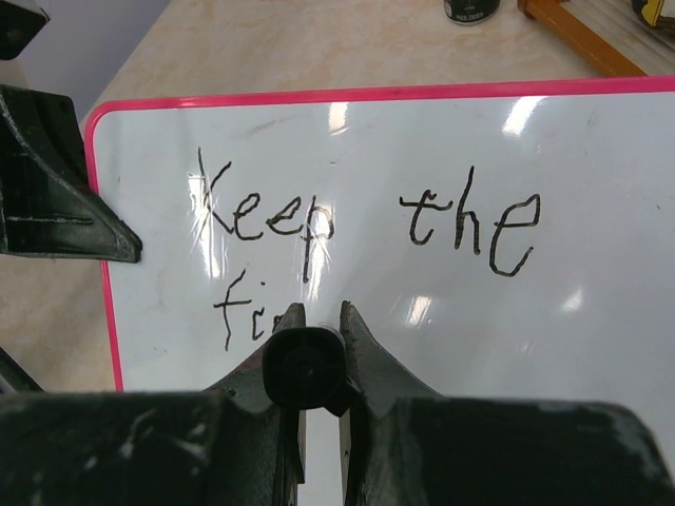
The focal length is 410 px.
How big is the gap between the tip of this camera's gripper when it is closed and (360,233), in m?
0.069

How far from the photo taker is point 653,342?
175 millimetres

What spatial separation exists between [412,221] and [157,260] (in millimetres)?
159

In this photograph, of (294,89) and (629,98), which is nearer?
(629,98)

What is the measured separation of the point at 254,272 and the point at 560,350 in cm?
15.9

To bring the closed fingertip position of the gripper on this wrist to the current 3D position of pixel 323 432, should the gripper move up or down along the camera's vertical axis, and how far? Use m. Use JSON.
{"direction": "down", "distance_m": 0.087}

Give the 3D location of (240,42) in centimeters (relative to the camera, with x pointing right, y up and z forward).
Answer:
(-13.2, 29.4, 56.3)

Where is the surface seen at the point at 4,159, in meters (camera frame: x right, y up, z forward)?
(-0.196, 0.057, 0.241)

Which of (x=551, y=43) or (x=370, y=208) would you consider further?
(x=551, y=43)

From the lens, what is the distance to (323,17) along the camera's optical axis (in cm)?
52.3

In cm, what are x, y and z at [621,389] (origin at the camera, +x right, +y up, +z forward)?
(12.7, -6.0, 18.3)

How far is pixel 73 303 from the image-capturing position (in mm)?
473

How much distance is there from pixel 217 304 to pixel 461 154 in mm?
160

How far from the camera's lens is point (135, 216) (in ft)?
0.828

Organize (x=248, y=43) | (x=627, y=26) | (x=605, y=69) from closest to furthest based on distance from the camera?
(x=605, y=69) → (x=627, y=26) → (x=248, y=43)

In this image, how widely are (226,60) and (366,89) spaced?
441 millimetres

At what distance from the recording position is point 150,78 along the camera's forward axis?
0.606m

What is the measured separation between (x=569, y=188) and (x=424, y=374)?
0.111 meters

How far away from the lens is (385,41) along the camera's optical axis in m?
0.468

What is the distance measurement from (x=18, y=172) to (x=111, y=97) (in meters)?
0.445

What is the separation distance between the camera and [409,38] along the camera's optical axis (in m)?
0.457

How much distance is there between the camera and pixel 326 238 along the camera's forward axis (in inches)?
8.46

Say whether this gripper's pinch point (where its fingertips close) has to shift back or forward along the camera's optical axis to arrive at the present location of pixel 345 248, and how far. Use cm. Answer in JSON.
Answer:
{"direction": "forward", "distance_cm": 6.4}

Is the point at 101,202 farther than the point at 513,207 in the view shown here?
Yes

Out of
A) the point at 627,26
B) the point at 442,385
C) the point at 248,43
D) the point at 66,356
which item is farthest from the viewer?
the point at 248,43

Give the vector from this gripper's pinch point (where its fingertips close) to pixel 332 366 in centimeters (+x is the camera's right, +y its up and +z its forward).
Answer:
(0.3, 0.0, -7.2)

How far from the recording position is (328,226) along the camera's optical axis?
0.213 meters
